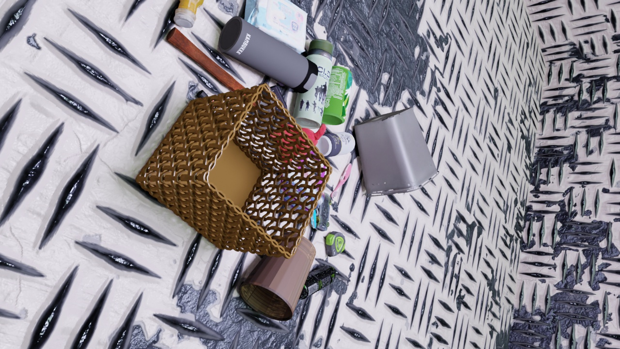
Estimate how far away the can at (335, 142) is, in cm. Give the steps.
Opposite edges: (316, 146), (355, 142)
Physical size parallel to the image plane: about 10.8 cm
Size in the image = sqrt((355 - 316)^2 + (146 - 142)^2) = 39 px
Focal length: about 440 px
Depth = focal length * physical size / size in the image = 440 * 10.8 / 39 = 121.8 cm
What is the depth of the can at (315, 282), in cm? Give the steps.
Opposite edges: (300, 294), (336, 272)
Physical size parallel to the image plane: about 11.0 cm
Size in the image = sqrt((336 - 300)^2 + (294 - 272)^2) = 42 px
Depth = focal length * physical size / size in the image = 440 * 11.0 / 42 = 115.2 cm
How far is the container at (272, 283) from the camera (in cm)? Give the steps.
Opposite edges: (303, 236), (270, 318)
Physical size parallel to the image plane: about 20.4 cm
Size in the image = sqrt((303 - 270)^2 + (318 - 236)^2) = 88 px
Depth = focal length * physical size / size in the image = 440 * 20.4 / 88 = 102.0 cm
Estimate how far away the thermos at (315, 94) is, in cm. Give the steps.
Opposite edges: (322, 39), (305, 127)
Physical size parallel to the image plane: about 23.5 cm
Size in the image = sqrt((322 - 305)^2 + (127 - 39)^2) = 90 px
Depth = focal length * physical size / size in the image = 440 * 23.5 / 90 = 114.9 cm
